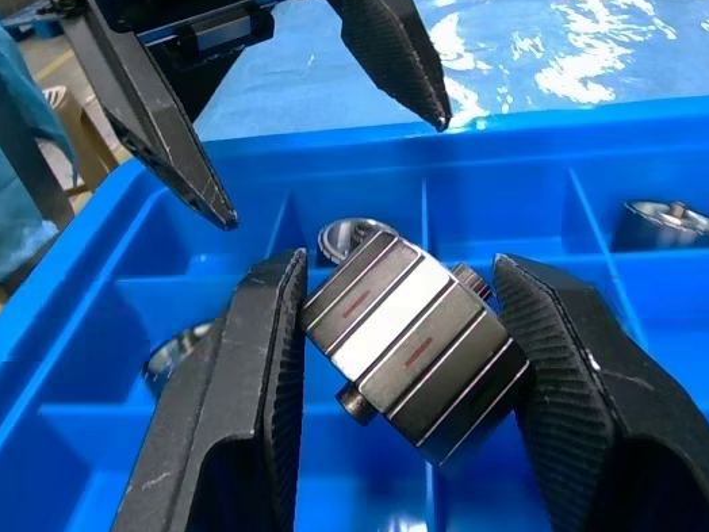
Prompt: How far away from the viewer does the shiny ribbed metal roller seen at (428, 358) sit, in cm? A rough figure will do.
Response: It's about 8 cm away.

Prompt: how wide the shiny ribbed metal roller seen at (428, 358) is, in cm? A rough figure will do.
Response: I'd put it at 3 cm.

